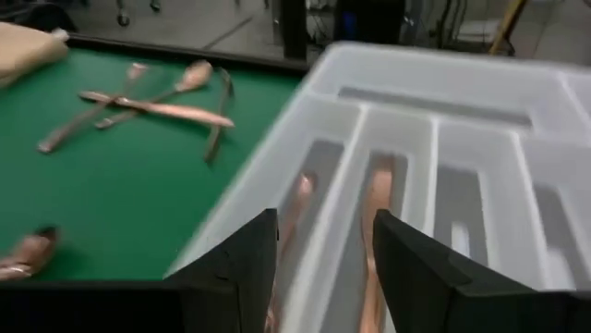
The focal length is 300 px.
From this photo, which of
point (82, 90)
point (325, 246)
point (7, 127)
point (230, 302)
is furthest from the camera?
point (82, 90)

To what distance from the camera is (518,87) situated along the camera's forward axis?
12.60 inches

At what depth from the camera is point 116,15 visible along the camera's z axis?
11.178 ft

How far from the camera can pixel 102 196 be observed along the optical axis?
0.258 m

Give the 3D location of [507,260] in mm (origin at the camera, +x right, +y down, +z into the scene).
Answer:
(137, 60, 193)

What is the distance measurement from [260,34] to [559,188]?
302.7 centimetres

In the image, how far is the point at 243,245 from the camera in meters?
0.074

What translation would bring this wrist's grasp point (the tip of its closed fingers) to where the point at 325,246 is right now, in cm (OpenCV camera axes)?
(0.8, 3.2, 8.0)

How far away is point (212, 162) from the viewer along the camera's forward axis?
0.946 feet

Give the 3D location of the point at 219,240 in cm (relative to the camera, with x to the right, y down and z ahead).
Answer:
(-4.6, 4.3, 17.5)

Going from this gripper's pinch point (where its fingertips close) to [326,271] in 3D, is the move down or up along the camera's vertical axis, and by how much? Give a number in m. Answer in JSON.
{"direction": "down", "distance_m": 0.049}

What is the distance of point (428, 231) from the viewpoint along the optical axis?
184mm

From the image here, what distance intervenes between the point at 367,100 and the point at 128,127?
0.902 ft

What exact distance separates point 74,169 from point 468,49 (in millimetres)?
2842

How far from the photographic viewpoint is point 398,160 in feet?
0.908

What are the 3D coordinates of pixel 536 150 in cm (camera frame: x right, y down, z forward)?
(19.3, -1.4, 23.8)

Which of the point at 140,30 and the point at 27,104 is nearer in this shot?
the point at 27,104

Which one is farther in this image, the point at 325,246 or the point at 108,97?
the point at 108,97

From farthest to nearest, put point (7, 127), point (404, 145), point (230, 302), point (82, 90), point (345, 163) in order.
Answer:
point (82, 90) > point (7, 127) > point (404, 145) > point (345, 163) > point (230, 302)

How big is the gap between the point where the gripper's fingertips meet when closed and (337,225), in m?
0.111

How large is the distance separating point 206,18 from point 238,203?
366.8 cm

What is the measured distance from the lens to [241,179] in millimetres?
199

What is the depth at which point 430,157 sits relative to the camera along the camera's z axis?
8.84 inches

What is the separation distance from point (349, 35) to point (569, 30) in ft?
7.048

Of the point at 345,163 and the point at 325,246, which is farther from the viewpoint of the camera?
the point at 345,163

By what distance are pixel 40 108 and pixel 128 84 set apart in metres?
0.104

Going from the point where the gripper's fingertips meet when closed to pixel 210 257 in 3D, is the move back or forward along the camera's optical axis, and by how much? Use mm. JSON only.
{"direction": "back", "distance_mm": 42}
